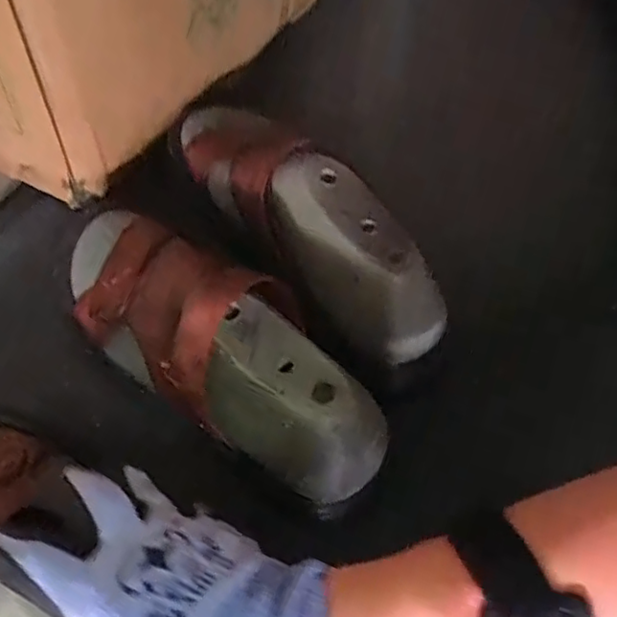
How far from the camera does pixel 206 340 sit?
0.33 metres

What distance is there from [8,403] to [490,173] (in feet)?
2.37

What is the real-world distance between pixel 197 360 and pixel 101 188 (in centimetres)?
27.8

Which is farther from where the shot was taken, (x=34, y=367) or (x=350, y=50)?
(x=350, y=50)

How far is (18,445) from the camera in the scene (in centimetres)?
39.5

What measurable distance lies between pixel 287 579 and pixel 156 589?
0.05m

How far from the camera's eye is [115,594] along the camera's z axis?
0.799 ft

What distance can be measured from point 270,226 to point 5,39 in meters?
0.21

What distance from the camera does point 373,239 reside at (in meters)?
0.37

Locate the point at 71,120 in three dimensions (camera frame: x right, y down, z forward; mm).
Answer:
(-176, -140, 479)

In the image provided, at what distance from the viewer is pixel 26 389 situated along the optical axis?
0.48m

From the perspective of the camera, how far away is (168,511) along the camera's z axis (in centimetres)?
29.3

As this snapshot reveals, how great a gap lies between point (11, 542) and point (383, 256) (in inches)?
9.07

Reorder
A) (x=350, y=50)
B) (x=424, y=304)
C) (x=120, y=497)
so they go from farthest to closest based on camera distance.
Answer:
(x=350, y=50) > (x=424, y=304) > (x=120, y=497)

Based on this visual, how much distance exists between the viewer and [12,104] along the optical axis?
0.47 meters

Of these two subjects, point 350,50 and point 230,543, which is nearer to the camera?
point 230,543

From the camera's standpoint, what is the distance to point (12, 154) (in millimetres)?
533

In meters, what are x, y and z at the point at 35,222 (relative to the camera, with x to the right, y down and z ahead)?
(-0.234, -0.074, 0.556)

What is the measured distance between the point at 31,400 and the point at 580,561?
1.311 ft

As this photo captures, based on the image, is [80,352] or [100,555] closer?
[100,555]

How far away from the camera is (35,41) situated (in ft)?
1.35

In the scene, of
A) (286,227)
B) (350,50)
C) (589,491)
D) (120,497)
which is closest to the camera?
(589,491)

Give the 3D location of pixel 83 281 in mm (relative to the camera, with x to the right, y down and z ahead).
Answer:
(-160, -19, 459)
